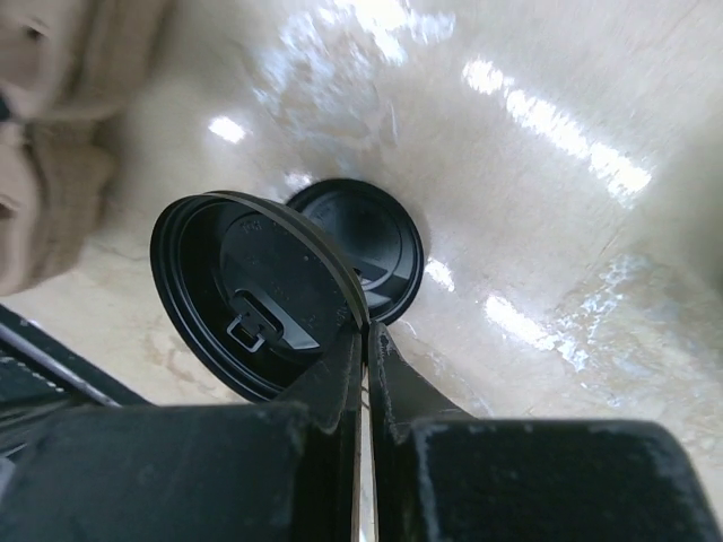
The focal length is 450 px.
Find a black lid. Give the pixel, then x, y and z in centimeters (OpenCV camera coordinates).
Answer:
(254, 299), at (-4.3, 0.8, 16.5)

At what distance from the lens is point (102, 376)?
1.165ft

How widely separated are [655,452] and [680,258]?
0.813ft

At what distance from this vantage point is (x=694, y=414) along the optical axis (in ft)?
0.851

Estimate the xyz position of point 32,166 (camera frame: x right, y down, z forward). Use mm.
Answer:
(-161, -53, 208)

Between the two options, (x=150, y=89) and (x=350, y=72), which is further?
(x=150, y=89)

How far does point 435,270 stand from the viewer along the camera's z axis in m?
0.264

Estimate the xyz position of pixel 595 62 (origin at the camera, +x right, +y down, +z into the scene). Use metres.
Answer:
(0.109, -0.104, 0.212)

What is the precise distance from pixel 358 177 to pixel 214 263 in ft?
0.379

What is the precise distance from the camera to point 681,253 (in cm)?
23.2

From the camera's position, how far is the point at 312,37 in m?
0.236

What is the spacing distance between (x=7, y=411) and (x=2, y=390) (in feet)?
0.065

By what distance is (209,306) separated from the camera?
0.574 feet

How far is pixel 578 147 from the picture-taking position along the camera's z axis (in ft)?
0.741

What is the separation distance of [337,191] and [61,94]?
0.438 feet

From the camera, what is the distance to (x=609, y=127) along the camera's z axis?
0.220 meters

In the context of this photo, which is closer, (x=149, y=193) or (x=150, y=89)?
(x=150, y=89)

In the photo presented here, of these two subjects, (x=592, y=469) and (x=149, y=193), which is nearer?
(x=592, y=469)
